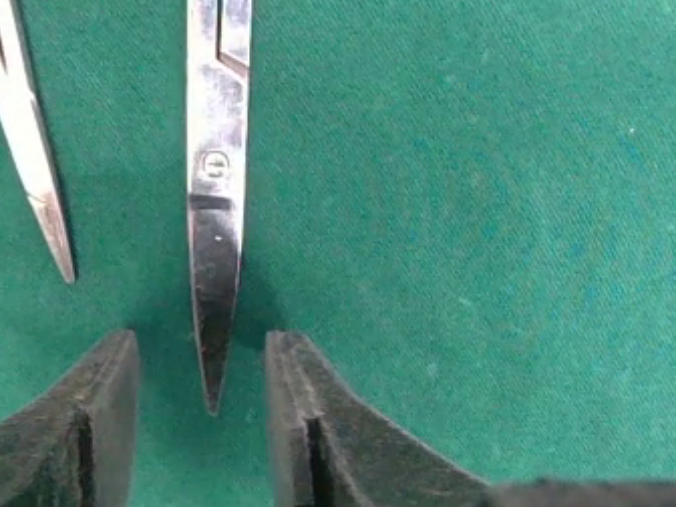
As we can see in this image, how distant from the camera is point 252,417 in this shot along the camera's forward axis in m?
0.159

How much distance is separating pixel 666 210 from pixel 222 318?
0.278ft

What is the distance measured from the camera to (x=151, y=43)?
133mm

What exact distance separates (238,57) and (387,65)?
26mm

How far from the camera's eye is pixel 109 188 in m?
0.141

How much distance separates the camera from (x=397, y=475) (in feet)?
0.267

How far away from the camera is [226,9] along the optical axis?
0.132 m

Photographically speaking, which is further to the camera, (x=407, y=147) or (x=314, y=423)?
(x=407, y=147)

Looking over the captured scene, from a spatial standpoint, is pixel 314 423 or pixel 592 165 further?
pixel 592 165

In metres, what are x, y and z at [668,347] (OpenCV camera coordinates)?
(0.064, 0.018, 0.163)

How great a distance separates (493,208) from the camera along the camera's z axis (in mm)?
150

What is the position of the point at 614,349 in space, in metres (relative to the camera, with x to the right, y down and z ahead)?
(0.053, 0.019, 0.162)

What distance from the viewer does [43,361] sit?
0.493ft

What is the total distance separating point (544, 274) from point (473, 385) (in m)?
0.026

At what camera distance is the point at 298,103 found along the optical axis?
0.458ft

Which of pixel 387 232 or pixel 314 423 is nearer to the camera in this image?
pixel 314 423

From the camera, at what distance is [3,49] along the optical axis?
0.130 metres

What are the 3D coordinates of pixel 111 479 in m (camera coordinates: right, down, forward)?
(-0.032, 0.032, 0.110)

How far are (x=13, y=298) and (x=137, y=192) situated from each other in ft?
0.107

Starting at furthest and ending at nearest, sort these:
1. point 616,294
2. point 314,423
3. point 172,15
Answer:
point 616,294
point 172,15
point 314,423

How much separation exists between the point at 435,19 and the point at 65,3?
0.207 ft

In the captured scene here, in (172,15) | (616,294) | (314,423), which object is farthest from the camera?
(616,294)

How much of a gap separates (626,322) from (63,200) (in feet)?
0.359
